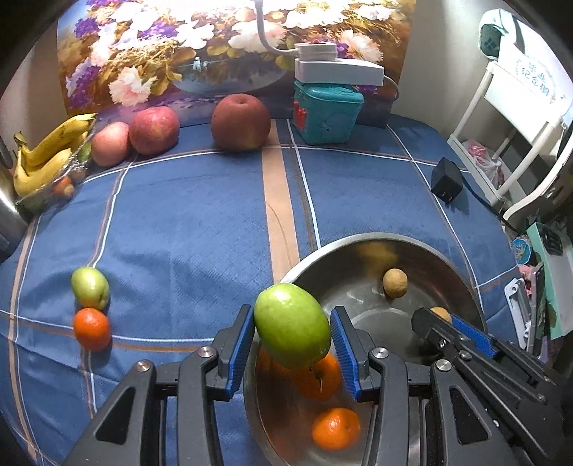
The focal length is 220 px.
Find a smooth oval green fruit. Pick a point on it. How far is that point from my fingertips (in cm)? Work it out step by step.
Where the fingertips would meet: pixel (289, 309), depth ~ 13.1 cm
Smooth oval green fruit: pixel (291, 322), depth ~ 9.9 cm
Forward = object depth - fingertip depth = 9.9 - 13.1 = -3.2 cm
Right of the fingertips ~ 0.1 cm
Down from the fingertips ~ -0.2 cm
Straight-line distance = sqrt(forward**2 + right**2 + down**2) = sqrt((-3.2)**2 + 0.1**2 + (-0.2)**2) = 3.2 cm
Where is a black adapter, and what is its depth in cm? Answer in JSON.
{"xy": [446, 175], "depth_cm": 23.6}
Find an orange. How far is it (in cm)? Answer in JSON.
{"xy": [337, 427], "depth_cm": 11.2}
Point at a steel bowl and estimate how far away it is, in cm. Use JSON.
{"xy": [345, 272], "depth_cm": 18.3}
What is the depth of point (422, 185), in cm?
27.2
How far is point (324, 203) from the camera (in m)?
0.223
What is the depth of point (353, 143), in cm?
29.2
